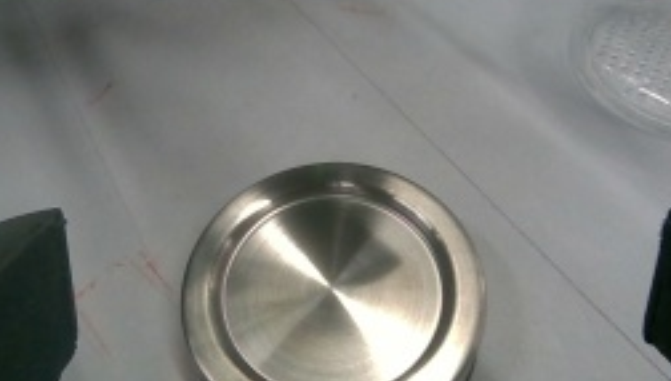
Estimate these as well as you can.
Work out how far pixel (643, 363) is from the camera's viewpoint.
141 millimeters.
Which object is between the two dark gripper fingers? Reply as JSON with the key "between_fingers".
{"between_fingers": "shiny metal object"}
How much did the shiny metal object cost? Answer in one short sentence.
I can't tell its price from the photo.
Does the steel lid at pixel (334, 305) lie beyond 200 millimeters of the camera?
No.
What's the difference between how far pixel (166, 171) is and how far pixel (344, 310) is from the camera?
48 millimeters.
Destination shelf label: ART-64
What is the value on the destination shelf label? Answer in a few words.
ART-64
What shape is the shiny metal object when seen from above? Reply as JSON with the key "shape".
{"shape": "round"}
